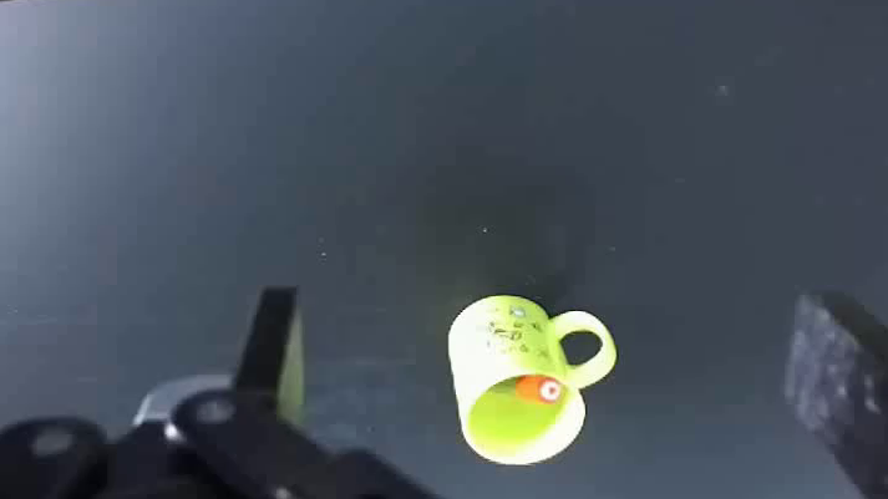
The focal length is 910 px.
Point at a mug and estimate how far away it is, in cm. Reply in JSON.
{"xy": [496, 346], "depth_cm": 65.4}
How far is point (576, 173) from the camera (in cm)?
66.1
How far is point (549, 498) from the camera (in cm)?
81.9
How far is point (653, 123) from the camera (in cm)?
64.5
